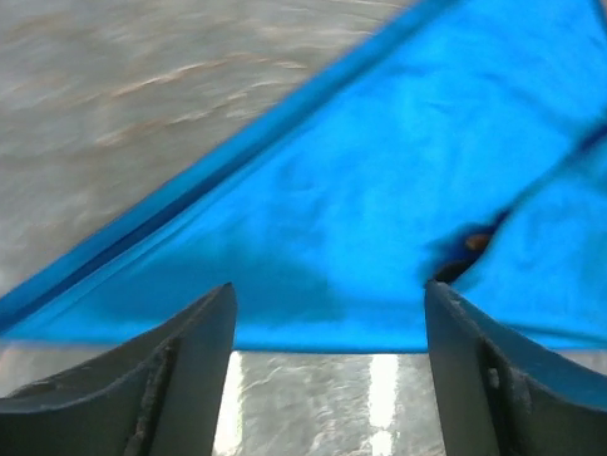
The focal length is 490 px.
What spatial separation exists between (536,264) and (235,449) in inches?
9.41

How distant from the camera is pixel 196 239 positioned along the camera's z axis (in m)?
0.25

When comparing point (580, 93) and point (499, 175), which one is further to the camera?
point (580, 93)

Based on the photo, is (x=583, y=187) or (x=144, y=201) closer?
(x=144, y=201)

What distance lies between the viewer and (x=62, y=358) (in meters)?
0.23

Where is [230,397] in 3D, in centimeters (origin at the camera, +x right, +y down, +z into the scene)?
(-3.8, 8.8, 25.7)

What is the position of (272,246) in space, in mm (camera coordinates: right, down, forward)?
(-16, 10, 267)

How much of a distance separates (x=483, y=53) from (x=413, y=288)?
171mm

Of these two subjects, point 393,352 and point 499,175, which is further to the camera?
point 499,175

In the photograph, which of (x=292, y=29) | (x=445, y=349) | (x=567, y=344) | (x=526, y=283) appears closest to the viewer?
(x=445, y=349)

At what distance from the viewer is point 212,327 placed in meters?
0.13

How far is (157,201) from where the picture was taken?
243 mm

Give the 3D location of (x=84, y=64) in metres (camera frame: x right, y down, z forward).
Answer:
(-0.099, -0.074, 0.231)

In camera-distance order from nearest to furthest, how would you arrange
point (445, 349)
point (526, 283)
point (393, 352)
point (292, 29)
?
point (445, 349) → point (292, 29) → point (393, 352) → point (526, 283)

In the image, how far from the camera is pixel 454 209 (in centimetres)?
32.4

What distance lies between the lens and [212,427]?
12.5cm

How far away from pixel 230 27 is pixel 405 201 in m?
0.14

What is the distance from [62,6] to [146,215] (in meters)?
0.10

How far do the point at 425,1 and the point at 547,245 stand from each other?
0.633 feet

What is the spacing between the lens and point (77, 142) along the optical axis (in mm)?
229

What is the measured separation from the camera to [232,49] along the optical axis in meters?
0.26

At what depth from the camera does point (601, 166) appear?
38.4 centimetres
